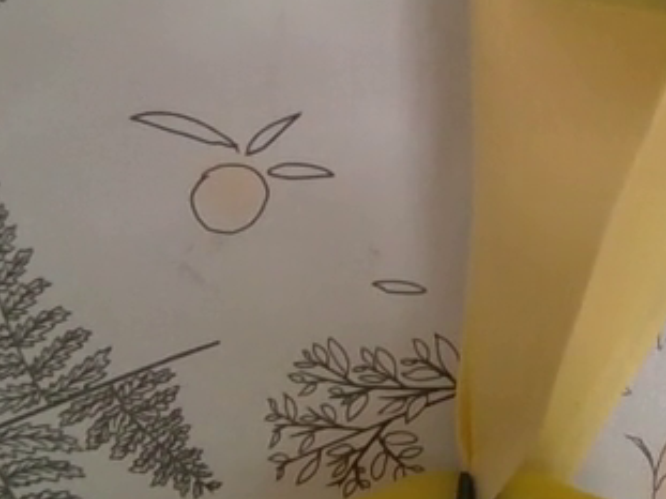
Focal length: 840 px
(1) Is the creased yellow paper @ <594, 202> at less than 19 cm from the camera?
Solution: Yep
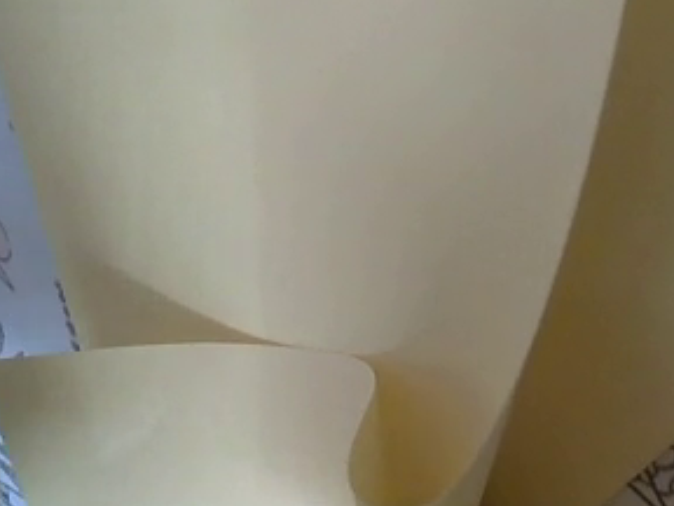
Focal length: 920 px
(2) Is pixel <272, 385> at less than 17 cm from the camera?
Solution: Yep
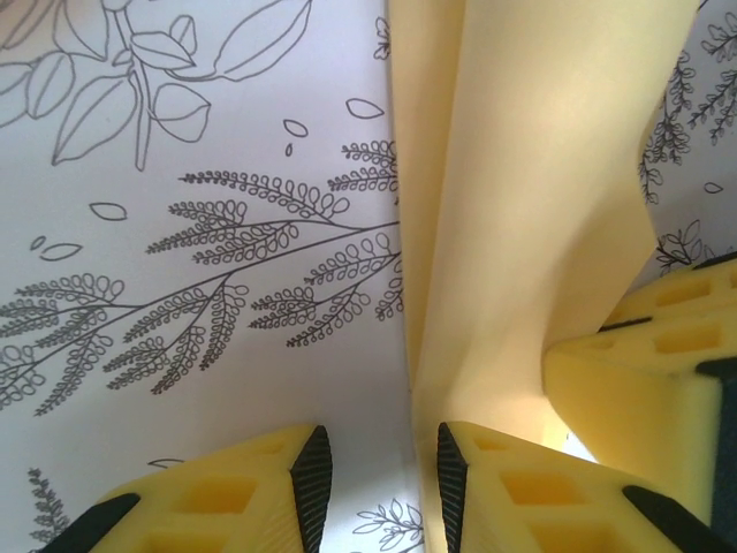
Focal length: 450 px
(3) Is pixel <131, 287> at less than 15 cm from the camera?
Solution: Yep
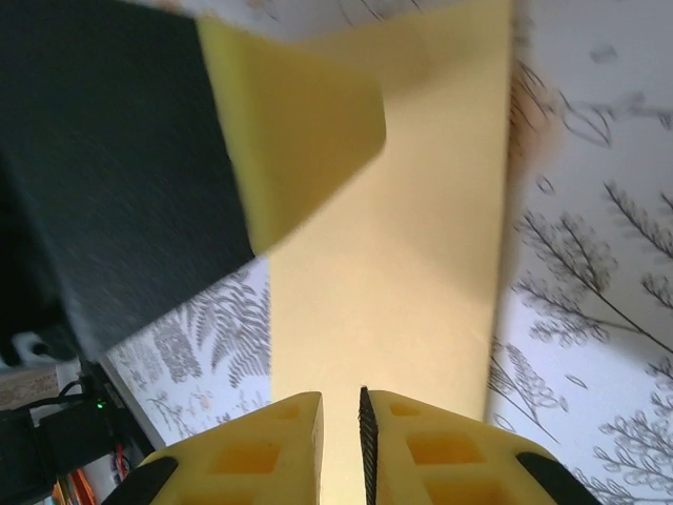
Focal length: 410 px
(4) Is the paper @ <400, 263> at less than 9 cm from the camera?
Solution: Nope
